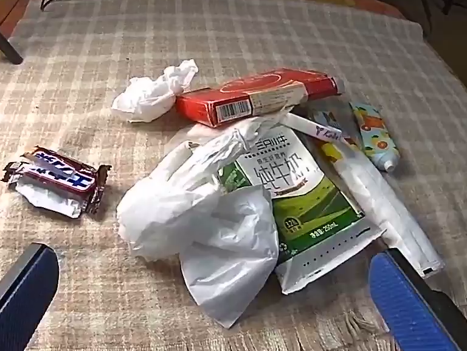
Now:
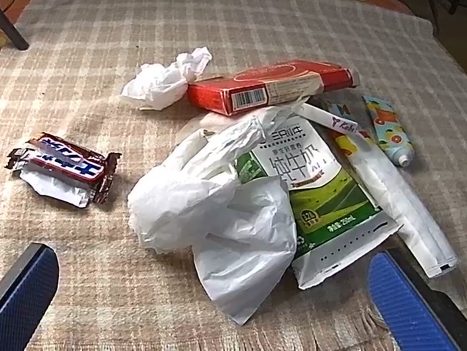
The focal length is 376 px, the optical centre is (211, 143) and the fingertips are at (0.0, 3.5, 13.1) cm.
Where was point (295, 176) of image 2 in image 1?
[279, 184]
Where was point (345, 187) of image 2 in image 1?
[328, 195]
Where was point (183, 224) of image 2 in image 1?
[169, 233]
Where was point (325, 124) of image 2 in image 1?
[309, 133]
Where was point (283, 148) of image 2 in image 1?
[267, 158]
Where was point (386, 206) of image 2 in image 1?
[370, 212]
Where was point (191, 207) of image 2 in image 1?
[176, 218]
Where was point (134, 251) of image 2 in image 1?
[125, 259]
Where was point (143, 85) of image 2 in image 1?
[132, 98]
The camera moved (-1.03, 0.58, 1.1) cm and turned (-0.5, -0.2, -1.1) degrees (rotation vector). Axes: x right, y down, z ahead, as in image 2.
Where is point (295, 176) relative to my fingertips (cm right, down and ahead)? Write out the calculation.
Same point in image 1: (279, 184)
Lens distortion: too large to triangulate
Estimated depth ≈ 28.1 cm
Right of the camera ≈ 6.5 cm
Down from the camera ≈ 2.5 cm
Offset = (right, down, depth) − fingertips = (6.5, 2.5, 28.1) − (0.0, 3.5, 13.1) = (6.5, -1.0, 15.0) cm
Between the fingers? no
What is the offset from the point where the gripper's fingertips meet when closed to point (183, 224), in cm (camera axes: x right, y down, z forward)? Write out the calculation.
Same point in image 1: (169, 233)
Lens distortion: too large to triangulate
Estimated depth ≈ 22.5 cm
Right of the camera = (x − centre x) × depth / focal length = (183 − 211) × 22.5 / 376 = -1.7 cm
Down from the camera = (y − centre y) × depth / focal length = (224 − 143) × 22.5 / 376 = 4.8 cm
Offset = (right, down, depth) − fingertips = (-1.7, 4.8, 22.5) − (0.0, 3.5, 13.1) = (-1.7, 1.3, 9.4) cm
Between the fingers? no
